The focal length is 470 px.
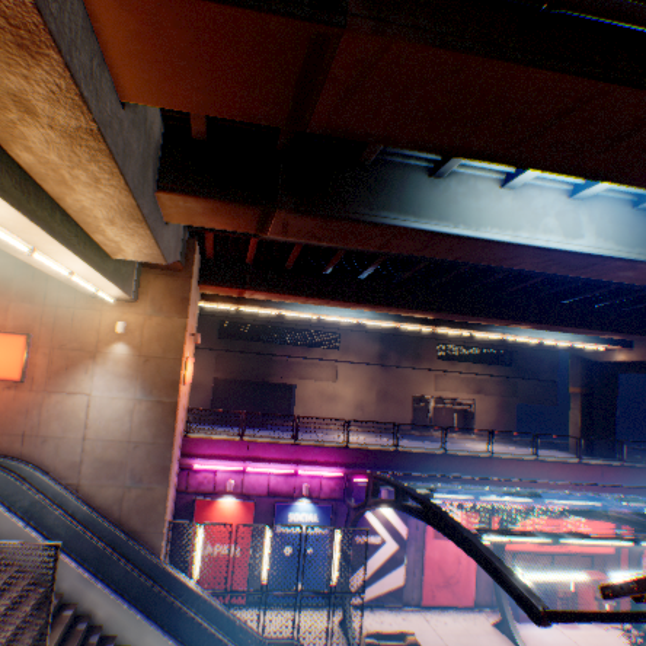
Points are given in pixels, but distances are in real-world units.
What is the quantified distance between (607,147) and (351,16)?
162 inches

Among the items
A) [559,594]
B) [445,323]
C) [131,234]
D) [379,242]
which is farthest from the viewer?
[445,323]

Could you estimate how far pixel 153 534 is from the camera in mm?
15760

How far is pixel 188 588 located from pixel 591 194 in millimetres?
16572

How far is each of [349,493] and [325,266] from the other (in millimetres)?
10160

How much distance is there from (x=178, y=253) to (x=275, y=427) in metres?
25.6

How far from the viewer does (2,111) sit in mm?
4905

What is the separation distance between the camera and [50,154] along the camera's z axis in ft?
19.5

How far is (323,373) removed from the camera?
142 ft

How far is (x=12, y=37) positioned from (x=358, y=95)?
3.62 meters

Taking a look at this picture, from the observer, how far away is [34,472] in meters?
14.6

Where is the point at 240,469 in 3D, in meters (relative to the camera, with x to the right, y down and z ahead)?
(-3.72, 6.52, 20.51)

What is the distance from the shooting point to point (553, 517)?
23594 millimetres

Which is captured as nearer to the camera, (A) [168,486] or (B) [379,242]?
(B) [379,242]

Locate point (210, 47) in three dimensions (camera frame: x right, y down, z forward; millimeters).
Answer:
(-1232, -2977, 4972)

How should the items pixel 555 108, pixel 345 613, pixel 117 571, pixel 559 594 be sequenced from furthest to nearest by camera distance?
pixel 559 594 > pixel 345 613 > pixel 117 571 > pixel 555 108

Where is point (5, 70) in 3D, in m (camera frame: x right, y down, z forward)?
(-2.98, -2.36, 4.18)

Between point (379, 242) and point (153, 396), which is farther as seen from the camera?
point (153, 396)

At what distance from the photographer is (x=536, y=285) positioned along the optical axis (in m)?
22.7

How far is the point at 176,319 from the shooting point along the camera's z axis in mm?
16576

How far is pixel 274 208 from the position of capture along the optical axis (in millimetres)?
9898

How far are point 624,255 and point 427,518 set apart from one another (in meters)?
8.47

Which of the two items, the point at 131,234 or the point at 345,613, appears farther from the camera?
the point at 345,613
